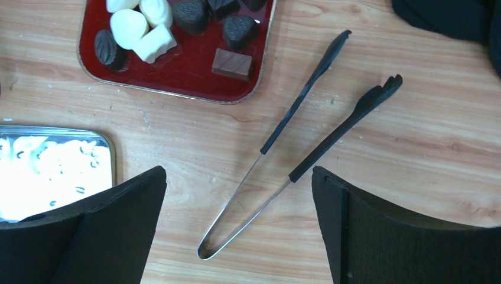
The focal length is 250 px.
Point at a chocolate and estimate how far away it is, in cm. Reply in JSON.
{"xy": [232, 63], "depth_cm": 22.4}
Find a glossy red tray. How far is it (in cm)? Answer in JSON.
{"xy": [179, 75], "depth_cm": 24.2}
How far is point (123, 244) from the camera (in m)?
0.100
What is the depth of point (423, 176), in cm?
23.9
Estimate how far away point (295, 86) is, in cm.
24.1
